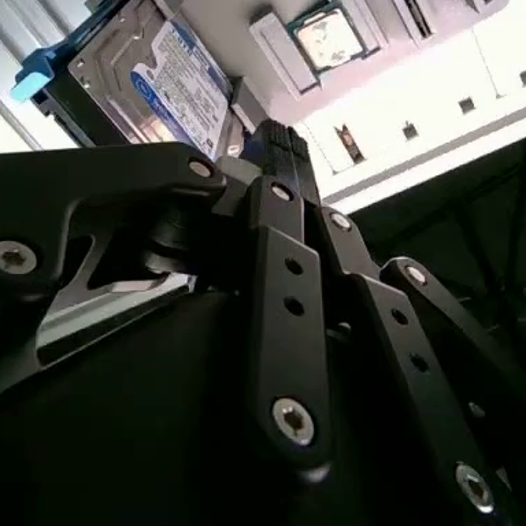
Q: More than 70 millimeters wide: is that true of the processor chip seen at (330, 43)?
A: nope
